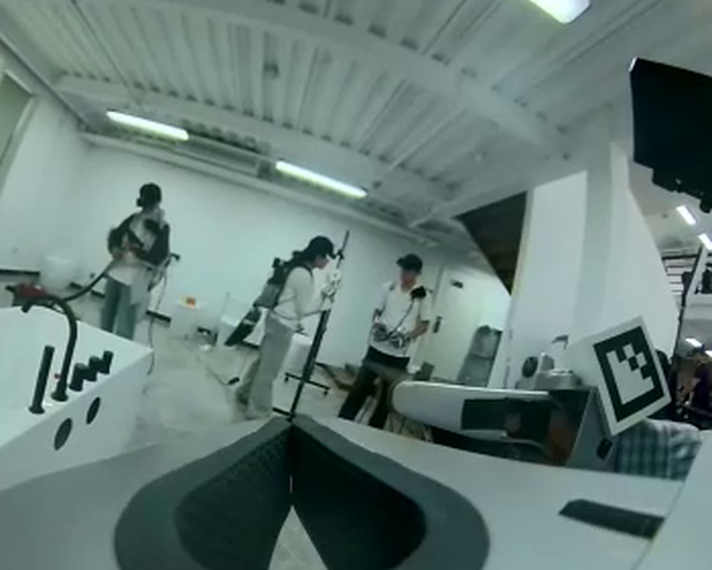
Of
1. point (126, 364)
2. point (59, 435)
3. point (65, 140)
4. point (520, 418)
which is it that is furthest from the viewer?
point (65, 140)

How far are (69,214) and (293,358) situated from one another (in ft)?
14.879

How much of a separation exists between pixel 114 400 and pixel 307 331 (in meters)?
4.104

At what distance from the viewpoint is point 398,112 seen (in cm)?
266.3

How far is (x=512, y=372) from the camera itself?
2.635 meters

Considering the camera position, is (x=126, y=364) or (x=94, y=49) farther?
(x=94, y=49)

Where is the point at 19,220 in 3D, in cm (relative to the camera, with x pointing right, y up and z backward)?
(-474.7, 87.3, -264.8)

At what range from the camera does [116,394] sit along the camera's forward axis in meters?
0.992

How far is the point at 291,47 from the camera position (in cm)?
200.5

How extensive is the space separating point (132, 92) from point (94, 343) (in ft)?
10.926

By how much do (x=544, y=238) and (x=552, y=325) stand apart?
30.86 inches

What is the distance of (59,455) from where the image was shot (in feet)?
1.932

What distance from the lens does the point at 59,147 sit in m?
3.026

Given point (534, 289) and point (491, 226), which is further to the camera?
point (491, 226)

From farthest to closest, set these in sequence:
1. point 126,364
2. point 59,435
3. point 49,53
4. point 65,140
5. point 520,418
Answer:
point 65,140
point 49,53
point 126,364
point 59,435
point 520,418

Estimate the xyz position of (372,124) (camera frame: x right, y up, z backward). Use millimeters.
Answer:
(221, 1655, -2973)

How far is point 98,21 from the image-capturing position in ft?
5.048

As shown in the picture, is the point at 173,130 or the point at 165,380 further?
the point at 173,130

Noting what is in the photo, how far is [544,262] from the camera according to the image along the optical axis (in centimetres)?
264.7

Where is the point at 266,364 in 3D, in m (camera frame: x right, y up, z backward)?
(-0.684, -0.637, -2.308)

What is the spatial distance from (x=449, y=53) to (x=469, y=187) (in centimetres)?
184.3

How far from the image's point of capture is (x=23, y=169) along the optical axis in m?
2.451

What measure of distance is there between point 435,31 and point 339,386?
4042 millimetres
